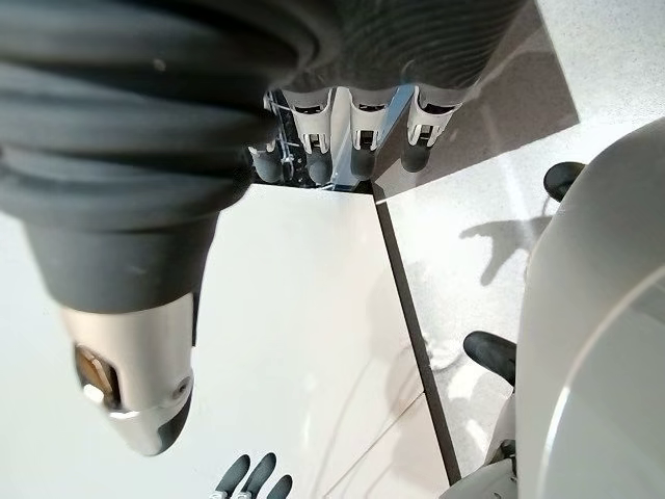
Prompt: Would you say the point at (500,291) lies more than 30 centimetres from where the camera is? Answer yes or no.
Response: Yes.

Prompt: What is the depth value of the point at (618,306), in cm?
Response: 9.1 centimetres.

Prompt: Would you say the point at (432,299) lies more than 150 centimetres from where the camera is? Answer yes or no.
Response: No.

